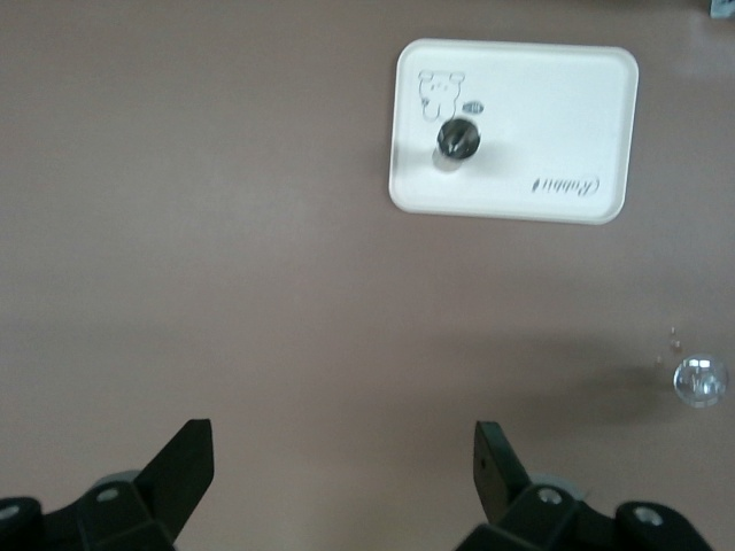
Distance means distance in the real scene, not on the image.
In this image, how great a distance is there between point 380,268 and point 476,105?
250 millimetres

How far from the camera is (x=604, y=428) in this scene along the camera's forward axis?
615 millimetres

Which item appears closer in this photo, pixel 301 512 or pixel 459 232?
pixel 459 232

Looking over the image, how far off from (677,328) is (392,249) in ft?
1.31

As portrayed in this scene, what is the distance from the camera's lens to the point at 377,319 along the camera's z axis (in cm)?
62.0

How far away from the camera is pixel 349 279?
617 millimetres

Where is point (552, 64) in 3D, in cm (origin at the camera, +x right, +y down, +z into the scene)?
(23.6, -28.1, 57.4)

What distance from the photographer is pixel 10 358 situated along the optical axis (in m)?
0.65

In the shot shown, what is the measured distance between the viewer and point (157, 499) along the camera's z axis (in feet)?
0.38

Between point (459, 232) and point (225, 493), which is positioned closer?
point (459, 232)

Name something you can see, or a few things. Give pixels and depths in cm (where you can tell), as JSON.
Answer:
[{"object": "table", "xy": [345, 459], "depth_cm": 64.0}, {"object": "glass", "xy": [698, 380]}]

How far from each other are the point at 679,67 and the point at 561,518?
26.49 inches

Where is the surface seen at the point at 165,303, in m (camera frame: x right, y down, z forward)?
(-0.294, 0.033, 0.635)

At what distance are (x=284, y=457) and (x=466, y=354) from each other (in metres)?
0.30

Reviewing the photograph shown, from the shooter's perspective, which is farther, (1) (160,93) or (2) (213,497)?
(2) (213,497)

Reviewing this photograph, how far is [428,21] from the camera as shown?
58.0 cm

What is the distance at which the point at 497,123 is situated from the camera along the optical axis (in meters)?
0.58

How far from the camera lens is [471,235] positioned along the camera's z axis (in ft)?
1.98
